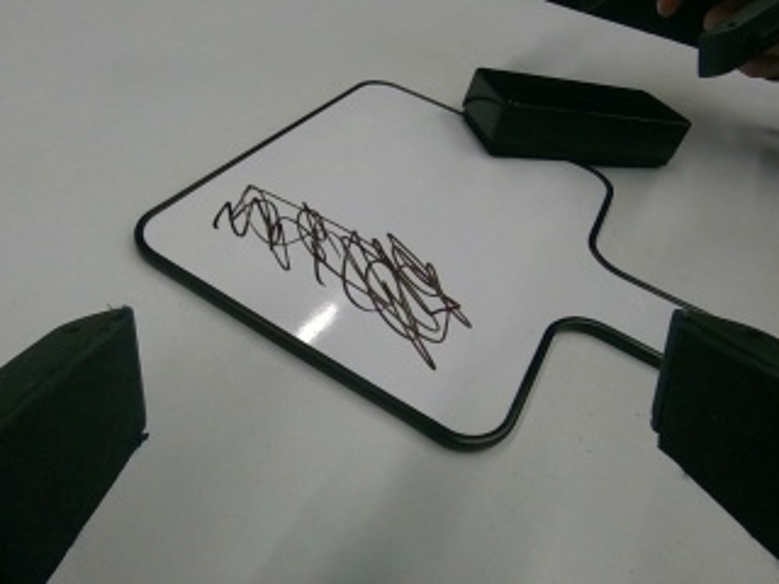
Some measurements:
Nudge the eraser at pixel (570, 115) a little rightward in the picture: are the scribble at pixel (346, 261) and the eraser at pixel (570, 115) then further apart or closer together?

further apart

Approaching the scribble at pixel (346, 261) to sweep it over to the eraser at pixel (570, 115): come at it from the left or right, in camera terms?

left

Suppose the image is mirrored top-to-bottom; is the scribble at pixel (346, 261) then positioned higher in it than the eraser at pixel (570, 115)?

yes

